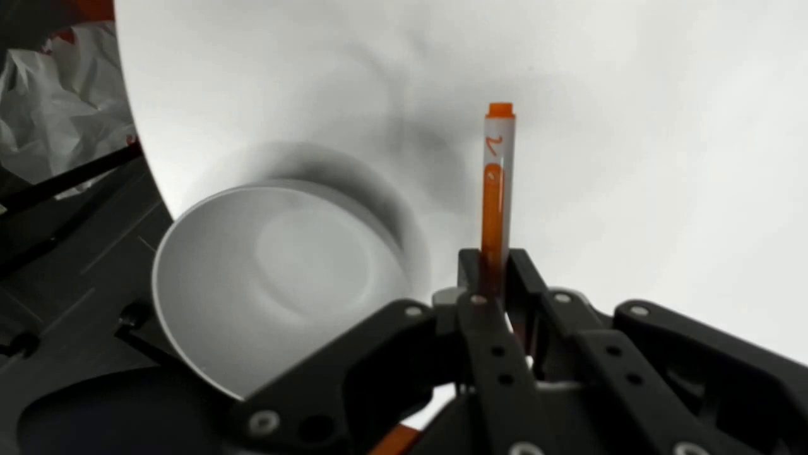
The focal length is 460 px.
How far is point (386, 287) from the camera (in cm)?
34.2
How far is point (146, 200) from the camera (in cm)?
120.0
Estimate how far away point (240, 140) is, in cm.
32.3
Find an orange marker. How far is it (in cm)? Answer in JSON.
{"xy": [495, 203], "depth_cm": 15.3}
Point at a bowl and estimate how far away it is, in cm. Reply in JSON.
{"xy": [290, 284], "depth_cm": 36.0}
